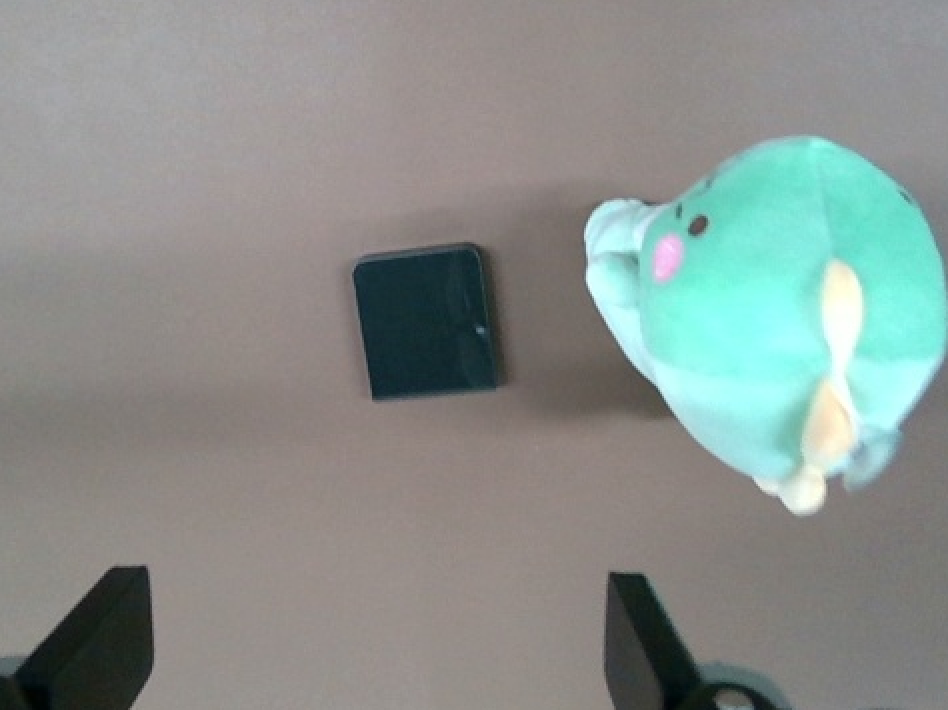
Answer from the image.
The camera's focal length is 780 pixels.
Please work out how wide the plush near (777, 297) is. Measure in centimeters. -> 10.4 centimeters.
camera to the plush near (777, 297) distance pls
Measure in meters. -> 0.249 meters.
